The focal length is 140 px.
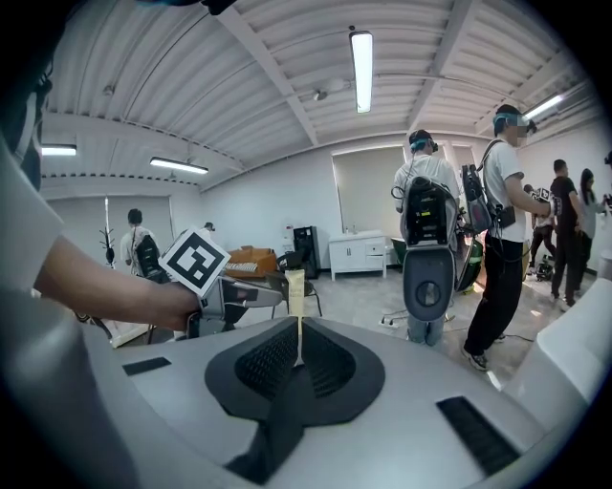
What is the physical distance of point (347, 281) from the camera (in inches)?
97.20

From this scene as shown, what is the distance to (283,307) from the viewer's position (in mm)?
1922

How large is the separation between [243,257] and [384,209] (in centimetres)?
336.7

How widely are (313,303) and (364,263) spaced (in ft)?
3.806

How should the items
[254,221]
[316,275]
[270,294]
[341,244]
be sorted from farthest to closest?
[254,221] → [316,275] → [341,244] → [270,294]

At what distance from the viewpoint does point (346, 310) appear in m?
1.637

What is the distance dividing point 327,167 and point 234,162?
208.4 centimetres

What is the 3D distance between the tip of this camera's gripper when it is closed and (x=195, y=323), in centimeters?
15.8

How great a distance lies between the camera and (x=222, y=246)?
3875 mm

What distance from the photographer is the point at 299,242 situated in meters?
2.789

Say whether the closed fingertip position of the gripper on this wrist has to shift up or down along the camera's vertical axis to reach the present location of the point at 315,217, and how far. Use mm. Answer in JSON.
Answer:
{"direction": "up", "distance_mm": 675}

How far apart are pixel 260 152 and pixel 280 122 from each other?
1.021 metres

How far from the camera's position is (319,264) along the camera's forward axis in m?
3.089

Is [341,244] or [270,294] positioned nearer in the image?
[270,294]

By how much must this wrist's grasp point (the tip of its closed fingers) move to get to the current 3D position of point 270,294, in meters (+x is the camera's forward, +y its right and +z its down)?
(0.124, -0.048, 0.027)

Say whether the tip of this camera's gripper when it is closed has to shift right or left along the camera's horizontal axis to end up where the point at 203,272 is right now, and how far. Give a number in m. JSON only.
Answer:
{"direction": "left", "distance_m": 0.115}

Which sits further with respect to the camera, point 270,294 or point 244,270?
point 244,270

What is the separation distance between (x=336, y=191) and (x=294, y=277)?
283.8 centimetres

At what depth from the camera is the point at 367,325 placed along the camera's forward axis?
4.308 ft

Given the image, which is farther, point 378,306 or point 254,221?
point 254,221

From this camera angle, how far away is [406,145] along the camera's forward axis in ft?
7.312

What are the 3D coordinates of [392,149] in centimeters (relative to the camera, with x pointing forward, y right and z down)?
(238.5, 184.9, -202.2)

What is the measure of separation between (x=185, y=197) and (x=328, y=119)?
4.098 meters

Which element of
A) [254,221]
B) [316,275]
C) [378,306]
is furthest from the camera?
[254,221]

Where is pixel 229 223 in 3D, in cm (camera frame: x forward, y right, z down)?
(364.3, -201.3, -64.4)

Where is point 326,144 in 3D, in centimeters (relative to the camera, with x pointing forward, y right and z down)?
(250.7, 46.1, -203.2)

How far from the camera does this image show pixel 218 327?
17.5 centimetres
